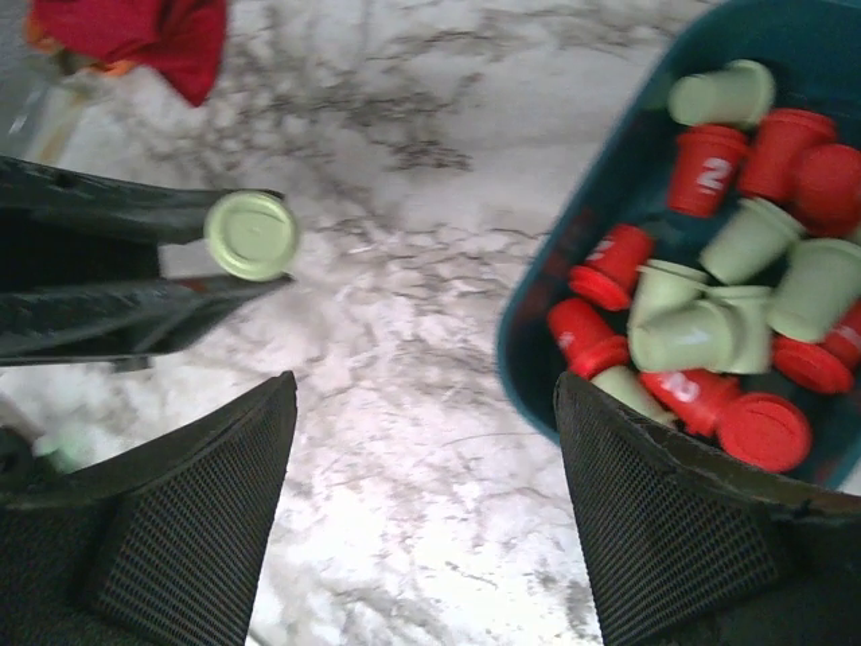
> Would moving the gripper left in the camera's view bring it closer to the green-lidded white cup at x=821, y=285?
No.
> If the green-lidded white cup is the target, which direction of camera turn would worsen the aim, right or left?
Left.
